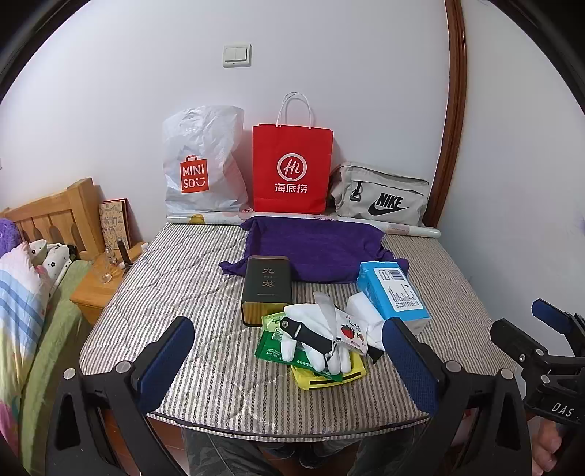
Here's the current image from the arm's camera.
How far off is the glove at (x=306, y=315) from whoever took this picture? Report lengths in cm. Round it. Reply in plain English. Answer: Approximately 31 centimetres.
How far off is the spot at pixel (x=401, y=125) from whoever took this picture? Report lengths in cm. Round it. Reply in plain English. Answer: Approximately 64 centimetres.
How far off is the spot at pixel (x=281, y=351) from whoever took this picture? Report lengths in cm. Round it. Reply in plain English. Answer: Approximately 29 centimetres.
